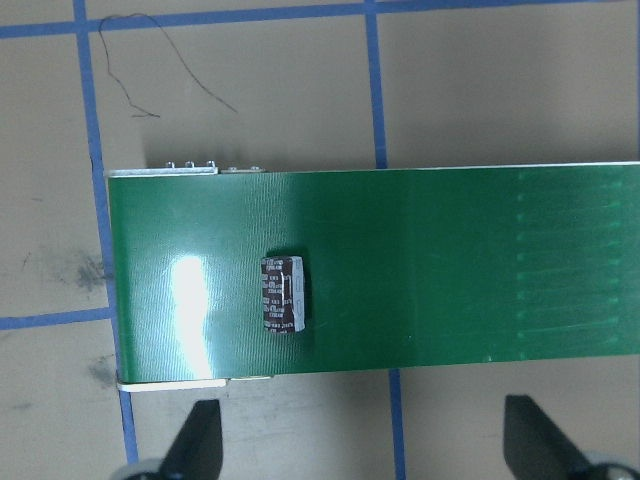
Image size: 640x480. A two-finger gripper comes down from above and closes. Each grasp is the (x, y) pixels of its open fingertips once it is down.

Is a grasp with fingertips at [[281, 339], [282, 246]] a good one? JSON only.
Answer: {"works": true}

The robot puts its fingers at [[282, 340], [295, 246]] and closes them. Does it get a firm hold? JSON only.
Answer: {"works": true}

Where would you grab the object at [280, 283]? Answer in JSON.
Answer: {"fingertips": [[282, 233], [282, 352]]}

